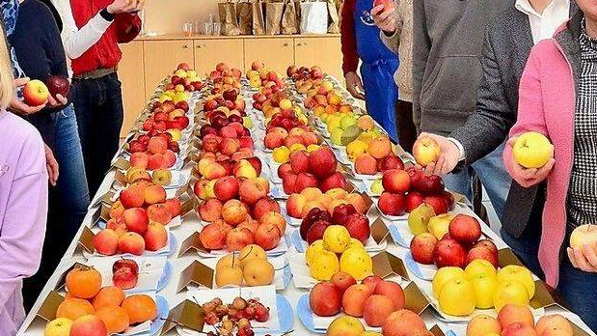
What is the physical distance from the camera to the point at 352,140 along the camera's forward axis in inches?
120

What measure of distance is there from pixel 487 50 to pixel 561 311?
94cm

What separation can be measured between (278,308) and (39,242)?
52 centimetres

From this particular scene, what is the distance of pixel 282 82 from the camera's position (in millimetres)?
4818

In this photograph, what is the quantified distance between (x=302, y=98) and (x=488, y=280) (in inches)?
105

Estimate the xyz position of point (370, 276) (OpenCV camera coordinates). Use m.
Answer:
(0.14, 0.22, 1.73)

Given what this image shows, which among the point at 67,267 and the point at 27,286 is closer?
the point at 67,267

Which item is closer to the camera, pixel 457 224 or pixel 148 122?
pixel 457 224

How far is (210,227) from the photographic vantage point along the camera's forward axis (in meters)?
2.03

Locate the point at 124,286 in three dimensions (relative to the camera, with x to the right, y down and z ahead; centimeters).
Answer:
(-36, 24, 179)

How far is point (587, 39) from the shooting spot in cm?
198

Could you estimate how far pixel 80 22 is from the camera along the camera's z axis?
4.09 meters

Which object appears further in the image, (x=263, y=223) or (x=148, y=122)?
(x=148, y=122)

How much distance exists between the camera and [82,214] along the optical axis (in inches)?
133

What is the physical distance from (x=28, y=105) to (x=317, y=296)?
1.32 meters

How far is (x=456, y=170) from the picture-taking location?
282cm

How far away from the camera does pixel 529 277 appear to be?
68.0 inches

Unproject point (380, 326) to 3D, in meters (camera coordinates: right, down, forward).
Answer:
(0.15, 0.29, 1.61)

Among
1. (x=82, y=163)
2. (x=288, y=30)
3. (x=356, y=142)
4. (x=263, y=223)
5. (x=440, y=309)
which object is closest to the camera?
(x=440, y=309)

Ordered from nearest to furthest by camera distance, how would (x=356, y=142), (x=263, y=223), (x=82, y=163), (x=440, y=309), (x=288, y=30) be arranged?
1. (x=440, y=309)
2. (x=263, y=223)
3. (x=356, y=142)
4. (x=82, y=163)
5. (x=288, y=30)

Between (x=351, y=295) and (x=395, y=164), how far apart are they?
3.47 ft

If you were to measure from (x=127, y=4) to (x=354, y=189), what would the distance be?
1.37 meters

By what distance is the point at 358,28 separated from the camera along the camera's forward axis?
4.96 m
